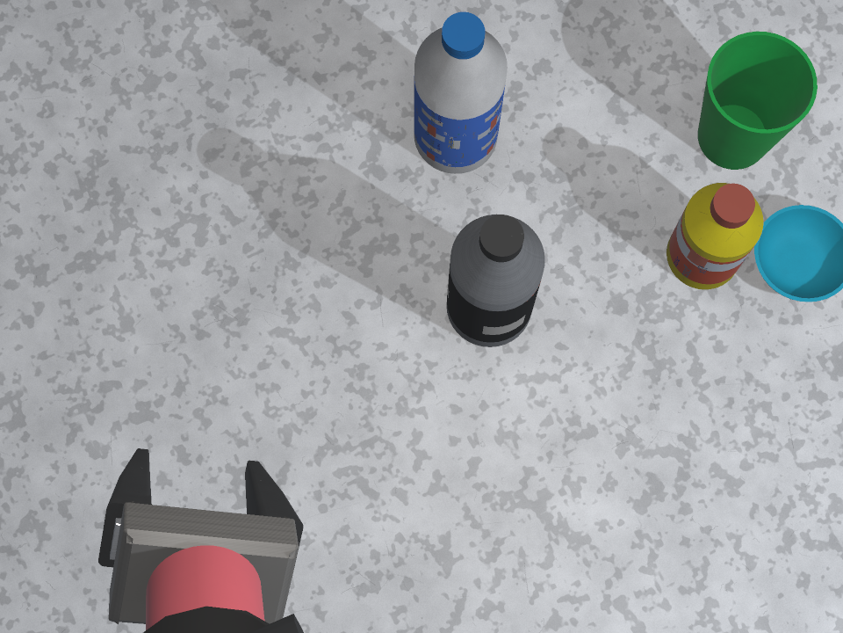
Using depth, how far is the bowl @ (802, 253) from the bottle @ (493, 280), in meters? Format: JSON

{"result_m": 0.29}

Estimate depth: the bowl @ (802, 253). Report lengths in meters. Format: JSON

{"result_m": 1.21}

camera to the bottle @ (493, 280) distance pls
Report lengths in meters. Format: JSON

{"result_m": 1.06}

